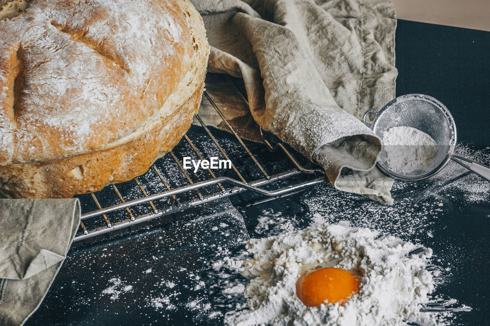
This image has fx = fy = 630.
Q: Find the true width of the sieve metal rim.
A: ~70 mm
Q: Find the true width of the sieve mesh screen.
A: ~66 mm
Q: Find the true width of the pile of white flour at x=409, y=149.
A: ~44 mm
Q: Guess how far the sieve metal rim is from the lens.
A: ~500 mm
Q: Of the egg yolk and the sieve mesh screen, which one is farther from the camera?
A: the sieve mesh screen
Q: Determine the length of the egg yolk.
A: ~40 mm
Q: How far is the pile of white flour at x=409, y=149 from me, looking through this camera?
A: ~507 mm
